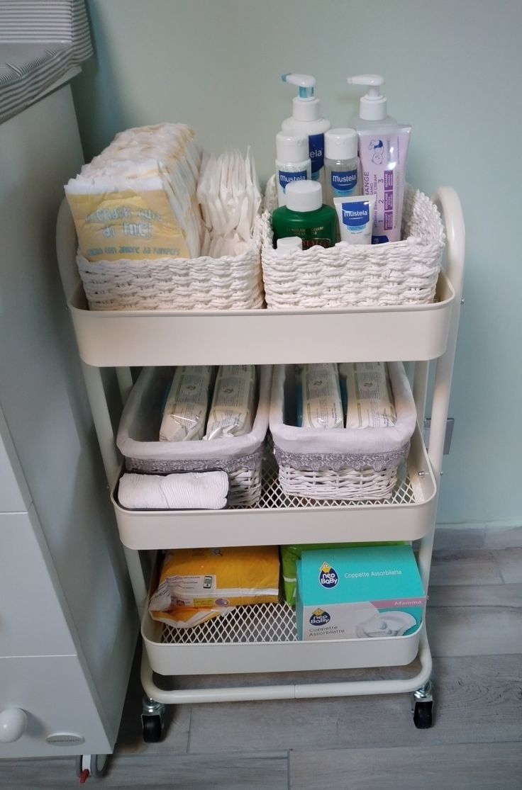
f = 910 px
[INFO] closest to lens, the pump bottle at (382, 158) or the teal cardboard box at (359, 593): The pump bottle.
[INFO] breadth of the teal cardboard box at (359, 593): 168 mm.
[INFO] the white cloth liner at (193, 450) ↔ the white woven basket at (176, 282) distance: 224 mm.
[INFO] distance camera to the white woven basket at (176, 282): 976 mm.
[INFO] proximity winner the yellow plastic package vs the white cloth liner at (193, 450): The white cloth liner.
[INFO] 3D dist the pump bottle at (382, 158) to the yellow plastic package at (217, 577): 608 mm.
